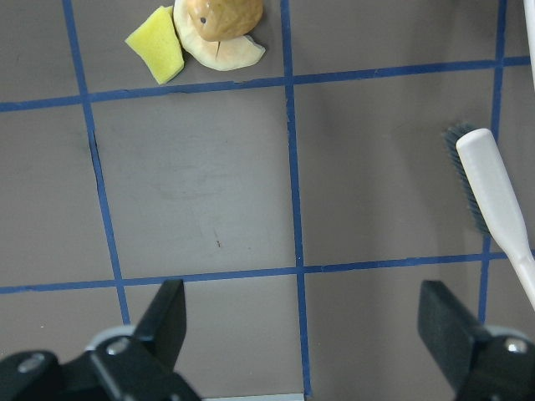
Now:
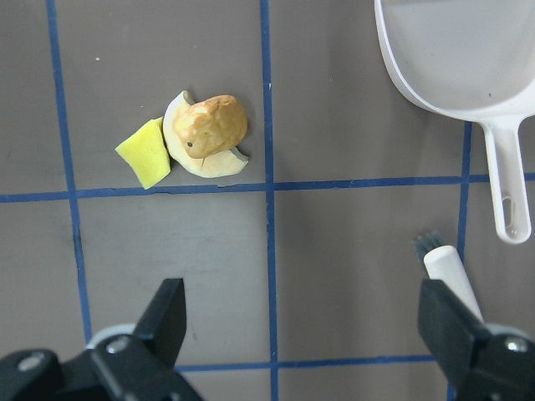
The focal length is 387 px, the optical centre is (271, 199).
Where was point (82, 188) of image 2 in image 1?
[94, 91]
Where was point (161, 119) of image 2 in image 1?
[172, 7]
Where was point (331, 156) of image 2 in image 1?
[354, 44]
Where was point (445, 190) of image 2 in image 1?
[478, 76]
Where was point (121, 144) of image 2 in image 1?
[131, 35]
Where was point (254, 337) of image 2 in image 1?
[279, 242]
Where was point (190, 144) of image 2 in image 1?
[203, 19]
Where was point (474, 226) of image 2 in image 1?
[509, 115]
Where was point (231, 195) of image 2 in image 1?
[249, 92]
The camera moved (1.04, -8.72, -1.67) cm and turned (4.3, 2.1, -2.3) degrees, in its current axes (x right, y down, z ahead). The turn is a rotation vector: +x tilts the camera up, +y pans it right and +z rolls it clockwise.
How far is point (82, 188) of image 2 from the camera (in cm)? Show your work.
In image 1: (94, 91)
Lens distortion: small
Without the rotation = (94, 91) rotated by (-4.3, -2.1, 2.3) degrees = (84, 113)
Disparity in y = 113 - 188 = -75 px
Pixels from centre = 113 - 199 = -86 px
Depth = (focal length * move down - pixels from centre * move ahead) / disparity = (387 * (-8.72) - (-86) * (-1.67)) / (-75) = (-3374.64 - 143.62) / (-75) = -3518.26 / (-75) = 46.9 cm
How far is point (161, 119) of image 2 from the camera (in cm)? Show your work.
In image 1: (172, 7)
Lens distortion: small
Without the rotation = (172, 7) rotated by (-4.3, -2.1, 2.3) degrees = (167, 36)
Disparity in y = 36 - 119 = -83 px
Pixels from centre = 36 - 199 = -163 px
Depth = (focal length * move down - pixels from centre * move ahead) / disparity = (387 * (-8.72) - (-163) * (-1.67)) / (-83) = (-3374.64 - 272.21) / (-83) = -3646.85 / (-83) = 43.9 cm
